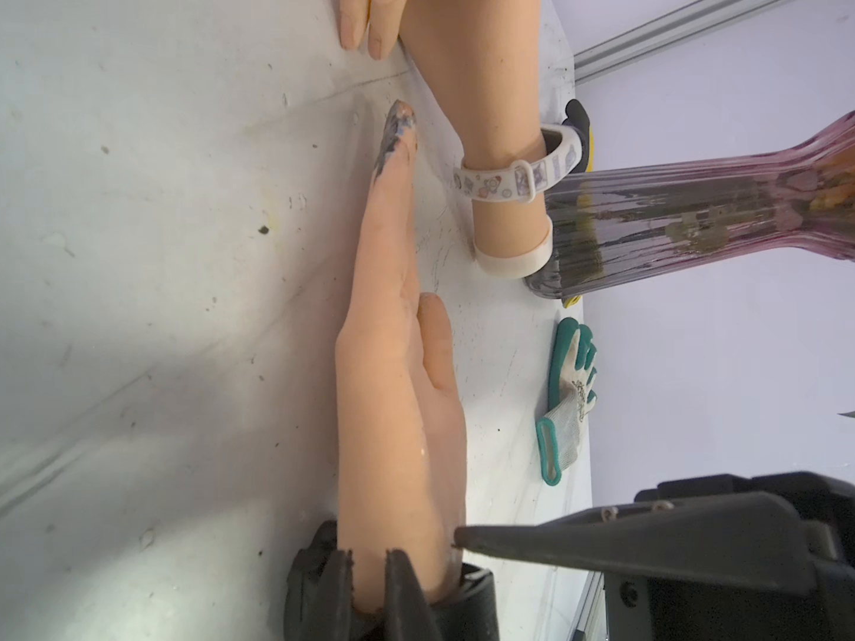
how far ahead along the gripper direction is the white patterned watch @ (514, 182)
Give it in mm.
152
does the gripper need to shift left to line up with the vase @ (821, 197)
no
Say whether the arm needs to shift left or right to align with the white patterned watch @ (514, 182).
right
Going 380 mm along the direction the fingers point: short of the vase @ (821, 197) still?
no
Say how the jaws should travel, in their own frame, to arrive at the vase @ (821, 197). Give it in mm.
right 286, up 54 and forward 204
